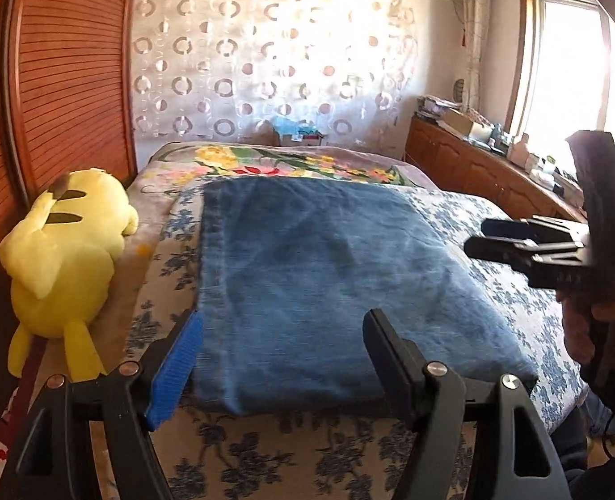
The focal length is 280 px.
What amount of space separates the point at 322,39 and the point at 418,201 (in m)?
1.885

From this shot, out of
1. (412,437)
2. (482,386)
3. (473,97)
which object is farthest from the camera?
(473,97)

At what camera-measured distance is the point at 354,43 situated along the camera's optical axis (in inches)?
66.20

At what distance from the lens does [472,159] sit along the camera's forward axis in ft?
5.184

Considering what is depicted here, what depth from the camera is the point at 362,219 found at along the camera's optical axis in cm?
28.0

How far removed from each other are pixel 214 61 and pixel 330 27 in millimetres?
901

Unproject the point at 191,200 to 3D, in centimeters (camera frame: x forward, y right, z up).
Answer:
(36.2, -16.2, 7.0)

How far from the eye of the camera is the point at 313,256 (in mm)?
237

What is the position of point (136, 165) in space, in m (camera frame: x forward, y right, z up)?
(1.108, -0.817, 0.409)

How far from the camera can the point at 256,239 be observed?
234 millimetres

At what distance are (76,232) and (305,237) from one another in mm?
461

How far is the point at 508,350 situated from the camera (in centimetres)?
17.1

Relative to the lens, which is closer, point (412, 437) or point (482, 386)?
point (482, 386)

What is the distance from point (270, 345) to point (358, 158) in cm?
145.9

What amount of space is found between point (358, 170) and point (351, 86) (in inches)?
40.74

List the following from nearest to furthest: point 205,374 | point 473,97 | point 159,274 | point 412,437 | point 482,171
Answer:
point 205,374 → point 412,437 → point 159,274 → point 482,171 → point 473,97

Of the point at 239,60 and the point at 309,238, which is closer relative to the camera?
the point at 309,238

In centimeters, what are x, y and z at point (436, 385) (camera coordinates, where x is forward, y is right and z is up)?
(6.8, 3.8, -3.9)

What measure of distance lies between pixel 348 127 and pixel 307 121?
0.344m

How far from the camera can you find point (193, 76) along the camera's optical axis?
1.609m

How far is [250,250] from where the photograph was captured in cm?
22.6

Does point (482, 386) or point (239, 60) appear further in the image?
point (239, 60)

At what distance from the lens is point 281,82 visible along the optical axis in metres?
1.812
